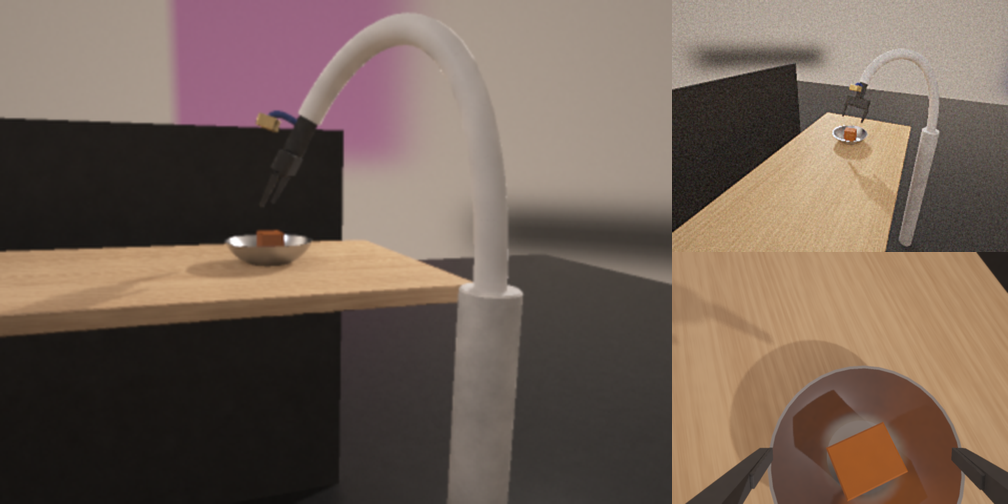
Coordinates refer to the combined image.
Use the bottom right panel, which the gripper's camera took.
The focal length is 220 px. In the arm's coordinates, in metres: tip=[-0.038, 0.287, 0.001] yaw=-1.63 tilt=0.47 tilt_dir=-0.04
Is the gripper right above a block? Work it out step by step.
Block: at (865, 461)
Going straight down, the gripper lands at: (857, 454)
Offset right in the picture ~ 0.007 m
Offset up in the picture ~ -0.006 m
Picture right, in the arm's axes = (cos(yaw), sin(yaw)) = (cos(-1.63), sin(-1.63)) = (-0.059, -0.998)
Picture up, in the arm's axes = (-sin(yaw), cos(yaw)) = (0.998, -0.059)
Move = offset right * picture right + offset up * picture up = 0.007 * (-0.059, -0.998) + (-0.006) * (0.998, -0.059) = (-0.006, -0.007) m
Target = tip + move = (-0.038, 0.287) + (-0.006, -0.007) = (-0.044, 0.280) m
Distance to move = sqrt((-0.006)**2 + (-0.007)**2) = 0.009 m
Lined up (within 0.02 m)? 0.009 < 0.02, so yes
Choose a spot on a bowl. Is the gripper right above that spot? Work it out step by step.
Bowl: at (851, 414)
Going straight down, the gripper lands at: (857, 454)
Offset right in the picture ~ -0.004 m
Offset up in the picture ~ 0.044 m
Picture right, in the arm's axes = (cos(yaw), sin(yaw)) = (cos(-1.63), sin(-1.63)) = (-0.059, -0.998)
Picture up, in the arm's axes = (-sin(yaw), cos(yaw)) = (0.998, -0.059)
Move = offset right * picture right + offset up * picture up = -0.004 * (-0.059, -0.998) + 0.044 * (0.998, -0.059) = (0.044, 0.001) m
Target = tip + move = (-0.038, 0.287) + (0.044, 0.001) = (0.006, 0.288) m
Distance to move = sqrt(0.044**2 + 0.001**2) = 0.044 m
Lined up (within 0.02 m)? 0.044 >= 0.02, so no
